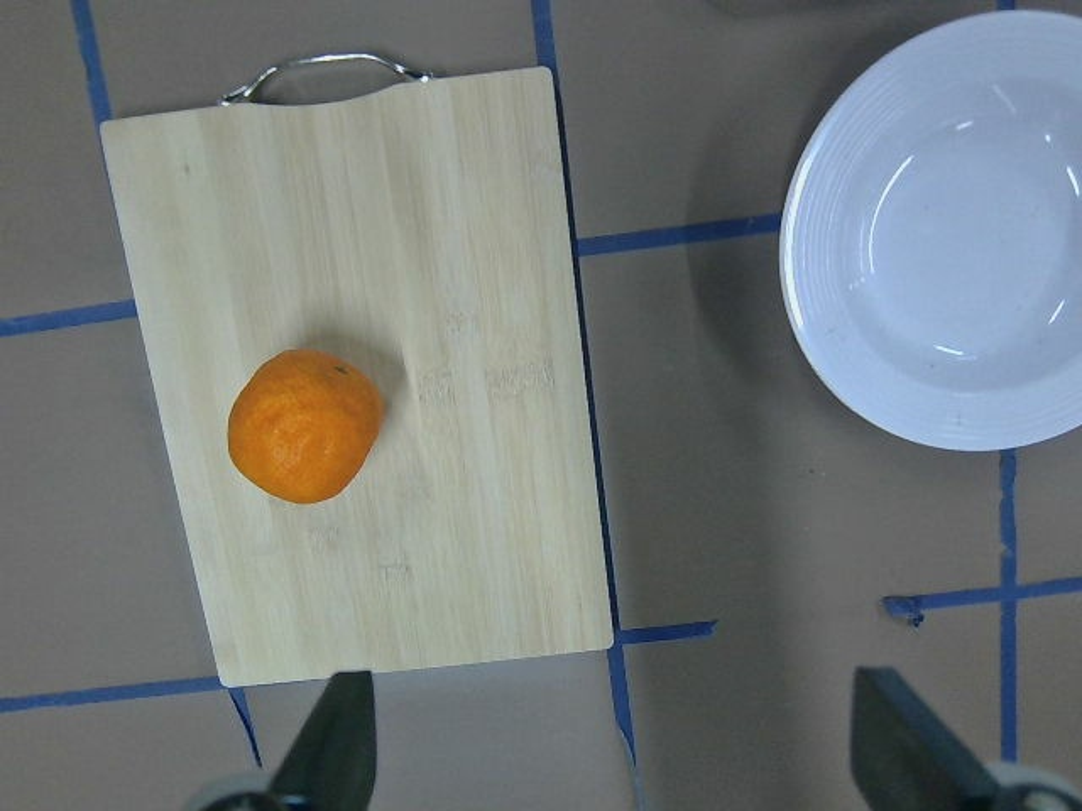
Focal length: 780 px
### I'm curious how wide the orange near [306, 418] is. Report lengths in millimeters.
67 millimeters.

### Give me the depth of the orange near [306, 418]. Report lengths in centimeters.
36.0 centimeters.

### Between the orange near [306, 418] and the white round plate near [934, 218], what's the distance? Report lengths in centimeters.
32.6 centimeters.

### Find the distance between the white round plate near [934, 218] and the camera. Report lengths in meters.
0.399 meters.

